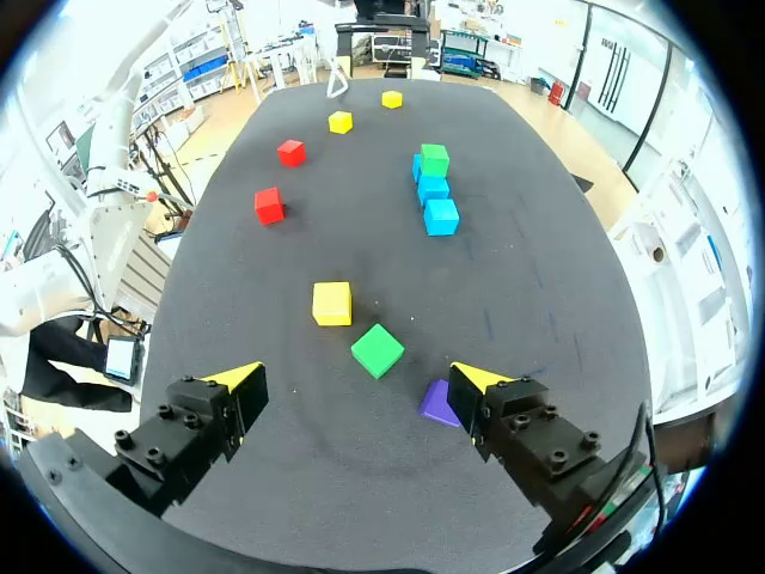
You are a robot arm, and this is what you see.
[request] Tell me how wide the green cube at x=377, y=349 is.
[reply] about 32 mm
[request] How far away does the yellow cube at x=334, y=304 sit from the point where this was shot?
[reply] about 207 mm
[request] Give an estimate of the distance between the yellow cube at x=334, y=304 and the green cube at x=377, y=349.
[reply] about 52 mm
